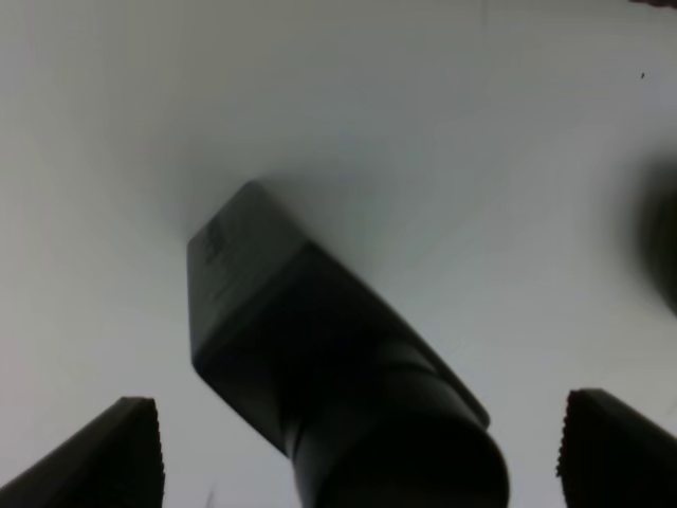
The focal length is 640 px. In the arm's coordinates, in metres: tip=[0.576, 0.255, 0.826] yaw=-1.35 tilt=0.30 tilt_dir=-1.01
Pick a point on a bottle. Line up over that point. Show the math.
Bottle: at (316, 360)
Going straight down, the gripper lands at: (362, 414)
Gap right in the picture ≈ -0.006 m
Gap up in the picture ≈ 0.009 m
Picture right, in the arm's axes = (cos(yaw), sin(yaw)) = (cos(-1.35), sin(-1.35)) = (0.219, -0.976)
Picture up, in the arm's axes = (-sin(yaw), cos(yaw)) = (0.976, 0.219)
Move = gap right × picture right + gap up × picture up = -0.006 × (0.219, -0.976) + 0.009 × (0.976, 0.219) = (0.007, 0.008) m
Goal = tip + move = (0.576, 0.255) + (0.007, 0.008) = (0.583, 0.263) m
Distance to move = √(0.007² + 0.008²) = 0.011 m
Lined up to begin with (within 0.02 m)? 0.011 < 0.02, so yes
